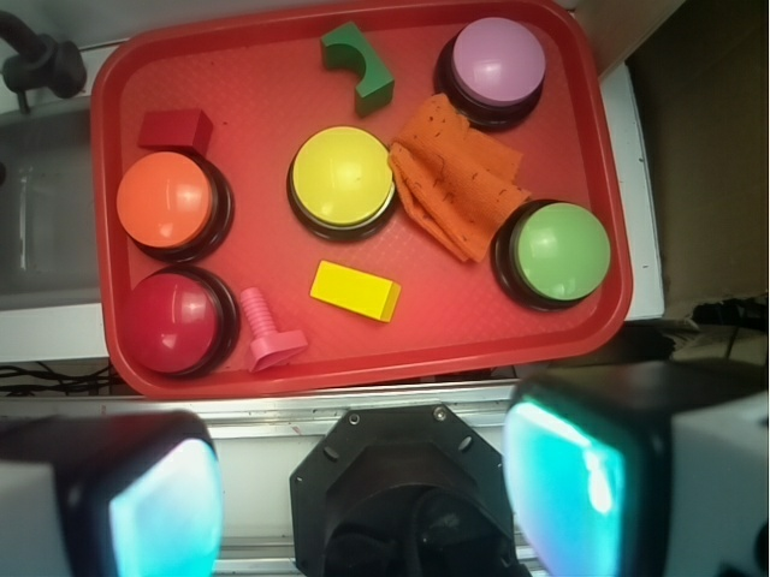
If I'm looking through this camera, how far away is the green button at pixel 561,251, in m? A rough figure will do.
It's about 0.28 m away.

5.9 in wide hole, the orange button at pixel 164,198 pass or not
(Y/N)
Y

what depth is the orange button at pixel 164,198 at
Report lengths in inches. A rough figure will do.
It's roughly 11 in from the lens.

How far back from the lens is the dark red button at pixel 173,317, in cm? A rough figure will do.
Roughly 28 cm.

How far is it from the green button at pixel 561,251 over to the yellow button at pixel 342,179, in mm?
Straight line: 163 mm.

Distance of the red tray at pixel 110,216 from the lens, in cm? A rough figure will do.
The red tray at pixel 110,216 sits about 29 cm away.

